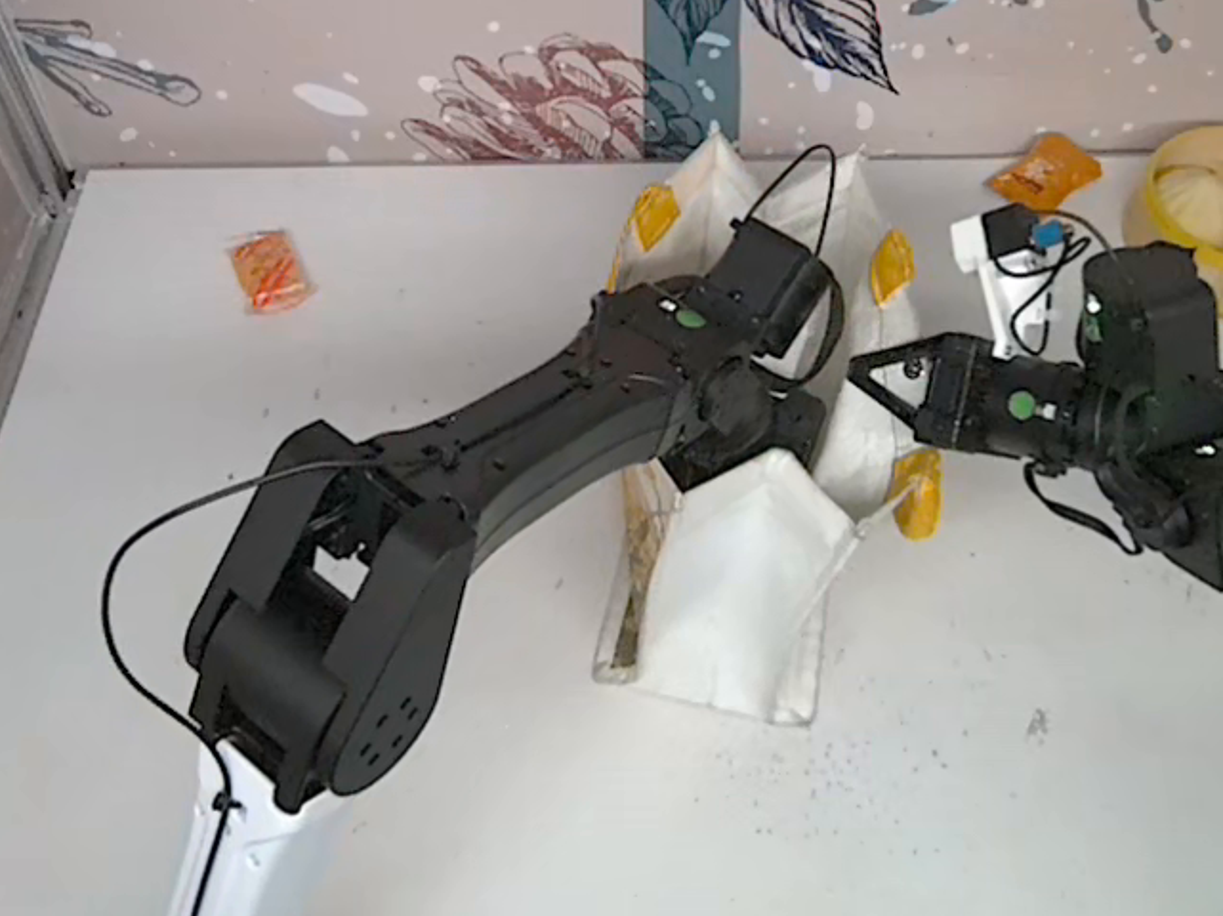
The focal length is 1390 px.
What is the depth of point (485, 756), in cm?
90.2
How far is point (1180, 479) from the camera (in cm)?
67.1
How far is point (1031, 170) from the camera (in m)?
1.20
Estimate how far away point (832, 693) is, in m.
0.92
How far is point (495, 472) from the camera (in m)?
0.58
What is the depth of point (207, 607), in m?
0.57
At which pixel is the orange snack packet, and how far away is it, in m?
(269, 273), 1.137 m
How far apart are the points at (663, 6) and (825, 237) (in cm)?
37.1
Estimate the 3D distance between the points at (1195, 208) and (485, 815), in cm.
71.1
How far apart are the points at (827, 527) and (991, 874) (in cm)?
26.3
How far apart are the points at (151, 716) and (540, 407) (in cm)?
20.7
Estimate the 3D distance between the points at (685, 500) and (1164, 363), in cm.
25.8
